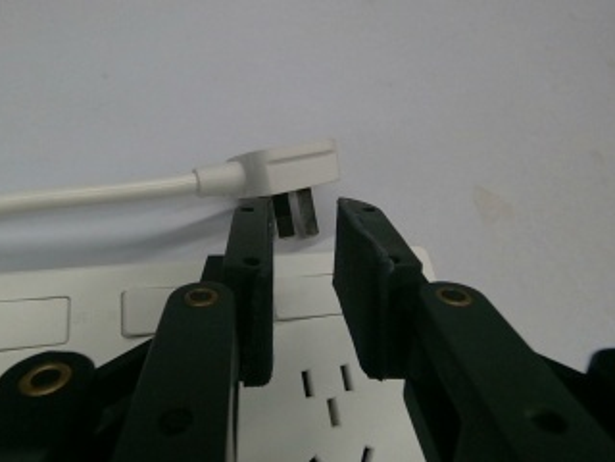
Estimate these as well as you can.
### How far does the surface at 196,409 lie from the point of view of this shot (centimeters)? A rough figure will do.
Around 5 cm.

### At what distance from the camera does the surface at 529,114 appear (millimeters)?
It's 243 mm away.

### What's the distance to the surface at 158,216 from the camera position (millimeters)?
Roughly 162 mm from the viewpoint.

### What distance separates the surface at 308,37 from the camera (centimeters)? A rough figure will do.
Somewhere near 22 cm.

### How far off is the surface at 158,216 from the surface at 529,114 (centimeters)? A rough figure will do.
Around 21 cm.

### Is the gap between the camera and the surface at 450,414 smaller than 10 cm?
Yes

